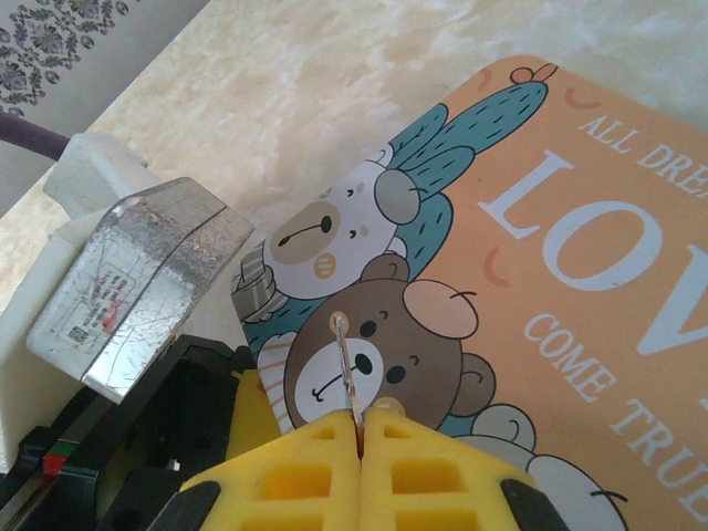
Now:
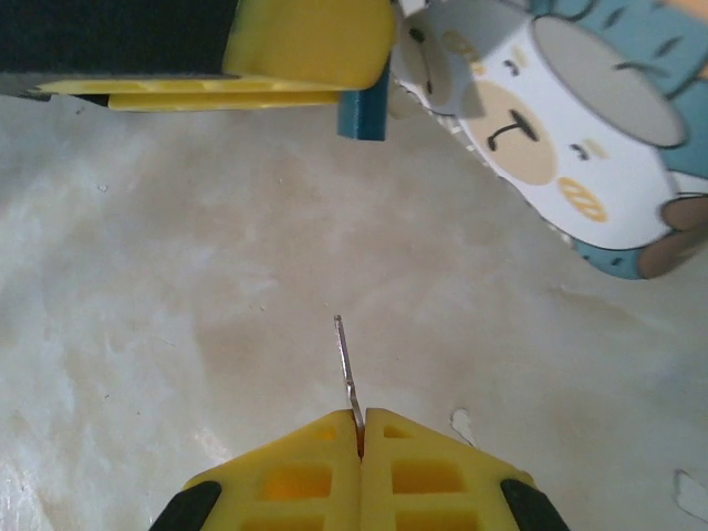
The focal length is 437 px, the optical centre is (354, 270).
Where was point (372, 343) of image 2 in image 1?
out of view
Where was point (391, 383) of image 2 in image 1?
out of view
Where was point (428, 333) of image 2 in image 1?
out of view
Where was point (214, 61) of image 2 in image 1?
moved
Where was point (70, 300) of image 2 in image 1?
out of view
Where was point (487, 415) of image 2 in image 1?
out of view
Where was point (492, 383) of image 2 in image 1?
out of view
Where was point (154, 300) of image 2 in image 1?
out of view
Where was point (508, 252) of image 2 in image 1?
out of view
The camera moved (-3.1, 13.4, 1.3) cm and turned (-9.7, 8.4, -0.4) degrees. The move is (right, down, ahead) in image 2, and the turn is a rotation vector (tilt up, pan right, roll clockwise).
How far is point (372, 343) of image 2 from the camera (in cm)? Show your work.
In image 1: out of view, so can't triangulate
Depth: about 13.1 cm
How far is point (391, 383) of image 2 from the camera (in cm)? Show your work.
In image 1: out of view, so can't triangulate
Depth: about 12.5 cm
